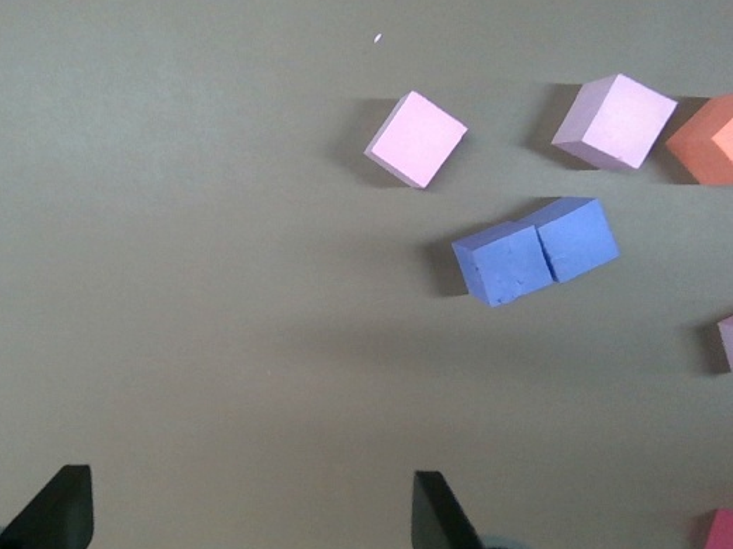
Give me the range from the camera to the pink block seen at [418, 137]. Reply in plain English.
From where the picture was taken, the pink block seen at [418, 137] is about 47.9 centimetres away.
Give me the range from the camera to the purple block seen at [502, 263]. Reply in plain English.
From where the picture was taken, the purple block seen at [502, 263] is about 50.3 centimetres away.
Should the end effector go left or right so it's aligned with the purple block seen at [502, 263]? Reply in plain English.
To line up with the purple block seen at [502, 263], the gripper must shift right.
